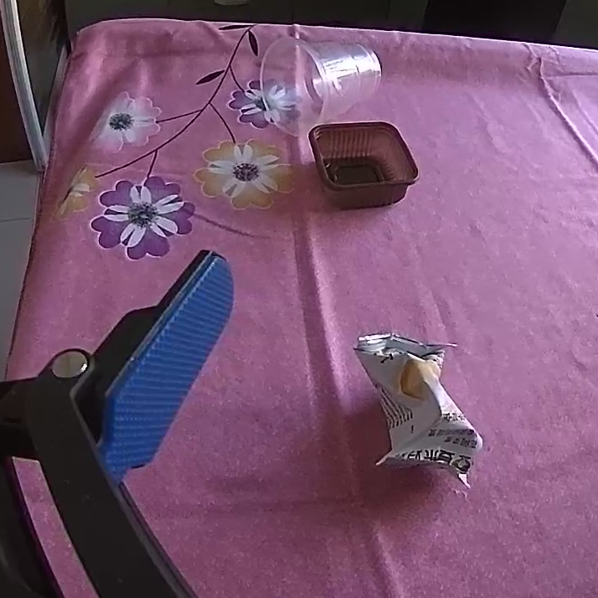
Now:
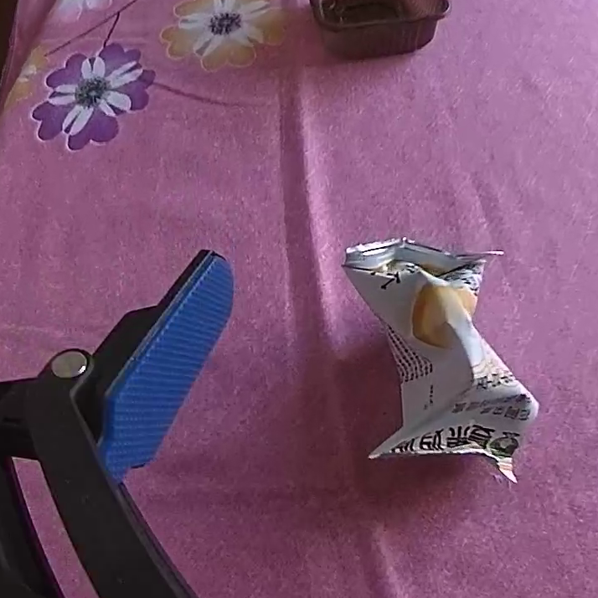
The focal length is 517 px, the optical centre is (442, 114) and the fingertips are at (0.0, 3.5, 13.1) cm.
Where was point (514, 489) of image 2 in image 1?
[469, 500]
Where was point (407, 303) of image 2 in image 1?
[397, 372]
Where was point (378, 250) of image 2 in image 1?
[377, 340]
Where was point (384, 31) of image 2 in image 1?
[369, 190]
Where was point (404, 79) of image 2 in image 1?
[383, 225]
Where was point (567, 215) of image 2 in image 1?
[500, 322]
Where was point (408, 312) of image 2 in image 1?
[397, 377]
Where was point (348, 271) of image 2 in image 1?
[357, 352]
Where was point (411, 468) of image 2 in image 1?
[398, 482]
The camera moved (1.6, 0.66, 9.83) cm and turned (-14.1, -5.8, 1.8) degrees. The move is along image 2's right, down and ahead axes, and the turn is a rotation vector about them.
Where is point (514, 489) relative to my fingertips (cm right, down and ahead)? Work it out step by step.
In image 1: (469, 500)
Lens distortion: too large to triangulate
Estimated depth: about 13.9 cm
Right of the camera: about 2.4 cm
Down from the camera: about 12.6 cm
Offset = (right, down, depth) - fingertips = (2.4, 12.6, 13.9) - (0.0, 3.5, 13.1) = (2.4, 9.1, 0.8) cm
Between the fingers? no
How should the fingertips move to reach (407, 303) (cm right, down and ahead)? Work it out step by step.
In image 1: (397, 372)
Lens distortion: too large to triangulate
Estimated depth: about 14.8 cm
Right of the camera: about -1.0 cm
Down from the camera: about 5.7 cm
Offset = (right, down, depth) - fingertips = (-1.0, 5.7, 14.8) - (0.0, 3.5, 13.1) = (-1.0, 2.2, 1.7) cm
Between the fingers? no
